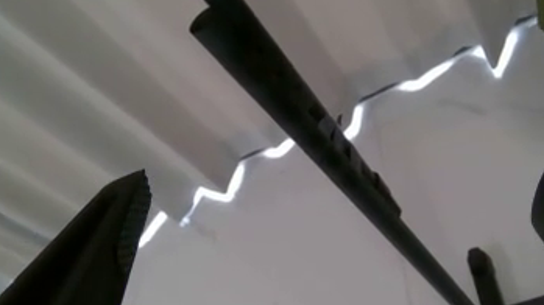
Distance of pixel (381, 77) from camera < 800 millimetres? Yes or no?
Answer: no
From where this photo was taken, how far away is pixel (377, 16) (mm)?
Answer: 1158 millimetres
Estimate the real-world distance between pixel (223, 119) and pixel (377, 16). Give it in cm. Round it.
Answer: 48 centimetres
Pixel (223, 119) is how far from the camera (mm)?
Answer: 1379 millimetres
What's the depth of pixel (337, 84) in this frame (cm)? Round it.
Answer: 128 centimetres
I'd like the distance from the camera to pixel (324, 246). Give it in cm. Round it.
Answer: 113 centimetres
